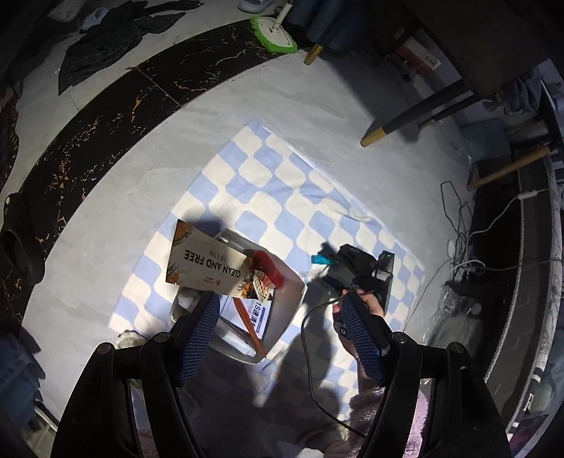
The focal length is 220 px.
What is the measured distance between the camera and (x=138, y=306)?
0.517m

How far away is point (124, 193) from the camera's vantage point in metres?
0.529

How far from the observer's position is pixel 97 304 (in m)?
0.471

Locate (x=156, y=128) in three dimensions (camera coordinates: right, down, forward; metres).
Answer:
(-0.403, -0.343, 0.569)

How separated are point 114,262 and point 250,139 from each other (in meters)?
0.581

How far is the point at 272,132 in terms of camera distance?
27.52 inches

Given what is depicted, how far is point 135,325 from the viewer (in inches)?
19.97

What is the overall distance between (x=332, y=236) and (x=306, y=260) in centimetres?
13.0

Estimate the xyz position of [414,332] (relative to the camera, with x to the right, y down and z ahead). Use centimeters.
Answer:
(67.4, 49.5, 87.1)

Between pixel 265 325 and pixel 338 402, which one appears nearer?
pixel 265 325

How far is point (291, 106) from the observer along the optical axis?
29.02 inches

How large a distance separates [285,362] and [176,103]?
0.959m

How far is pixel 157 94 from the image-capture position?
0.570 metres

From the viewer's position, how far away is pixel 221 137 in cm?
64.1

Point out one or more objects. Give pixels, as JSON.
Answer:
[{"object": "grey container", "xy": [294, 292]}, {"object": "tube", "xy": [319, 260]}]

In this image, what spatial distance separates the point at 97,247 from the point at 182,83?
0.634m
